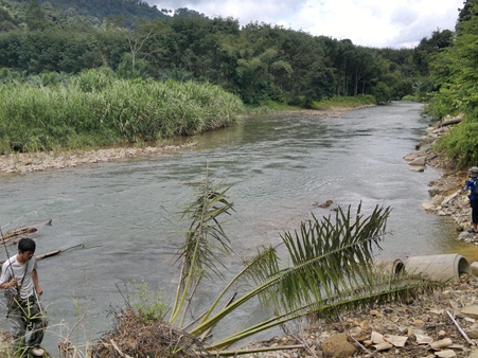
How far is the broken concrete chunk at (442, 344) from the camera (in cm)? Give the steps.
Opposite edges: (430, 347), (452, 340)
Real size ≈ 23.0 cm
Size in pixels = √((452 − 430)² + (347 − 340)²) = 23 px
Focal length ≈ 460 px
Depth = focal length × real size ÷ size in pixels = 460 × 23.0 ÷ 23 = 460.0 cm
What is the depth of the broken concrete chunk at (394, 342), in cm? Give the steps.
Opposite edges: (382, 338), (407, 340)
Real size ≈ 25.8 cm
Size in pixels = √((407 − 382)² + (340 − 338)²) = 25 px
Depth = focal length × real size ÷ size in pixels = 460 × 25.8 ÷ 25 = 474.7 cm
